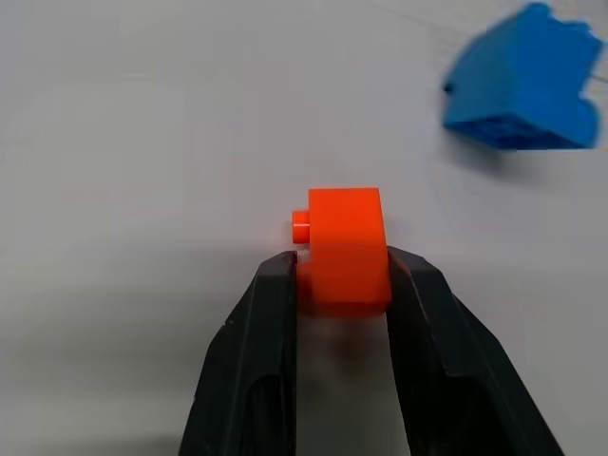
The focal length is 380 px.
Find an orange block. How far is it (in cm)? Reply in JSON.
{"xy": [346, 242], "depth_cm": 8.7}
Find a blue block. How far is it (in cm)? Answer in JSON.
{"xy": [522, 82], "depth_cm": 10.0}
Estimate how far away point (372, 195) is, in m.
0.093
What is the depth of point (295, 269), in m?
0.086
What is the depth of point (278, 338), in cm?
6.5
